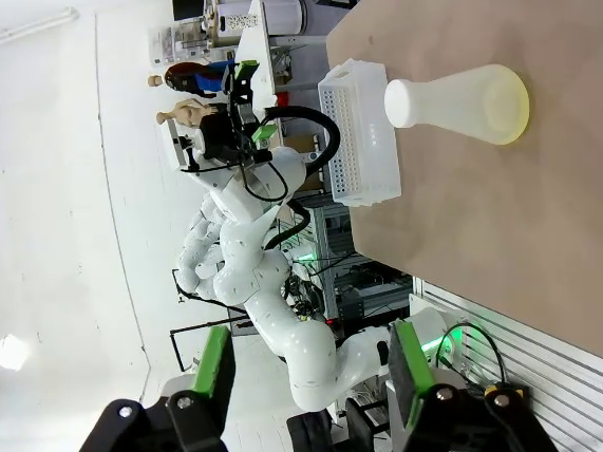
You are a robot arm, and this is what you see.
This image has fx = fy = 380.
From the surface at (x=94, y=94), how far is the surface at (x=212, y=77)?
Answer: 147.2 centimetres
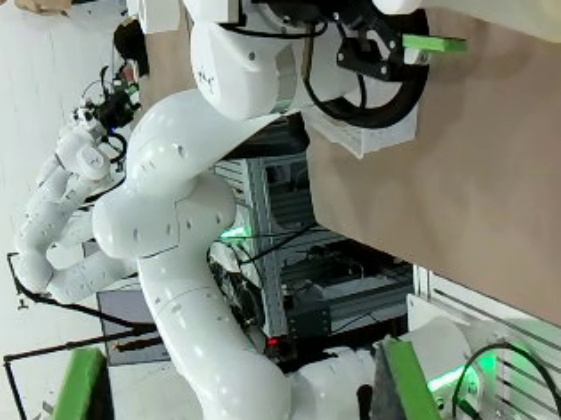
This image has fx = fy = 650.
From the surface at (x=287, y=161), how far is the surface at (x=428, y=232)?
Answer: 130.9 centimetres
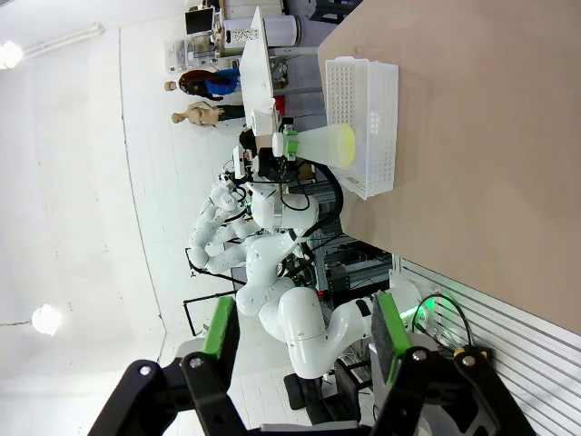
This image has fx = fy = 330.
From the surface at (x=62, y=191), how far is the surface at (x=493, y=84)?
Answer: 480.4 centimetres
